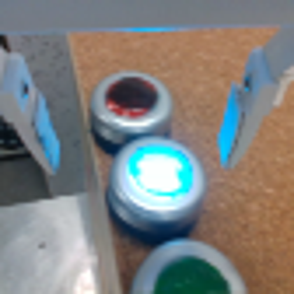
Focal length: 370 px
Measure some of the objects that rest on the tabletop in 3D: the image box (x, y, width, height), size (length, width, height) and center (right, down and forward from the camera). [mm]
1. silver button with blue light: [108, 136, 98, 102]; [65, 63, 44]; [7, 32, 263] mm

